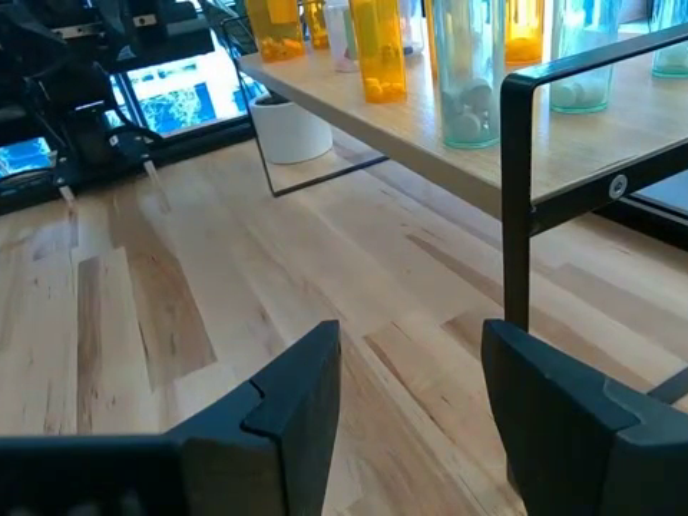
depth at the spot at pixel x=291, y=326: 0.33m
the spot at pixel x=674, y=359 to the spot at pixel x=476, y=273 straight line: 0.14m
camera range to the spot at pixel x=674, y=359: 0.24m
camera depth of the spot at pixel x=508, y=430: 0.09m
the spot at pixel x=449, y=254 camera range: 0.37m
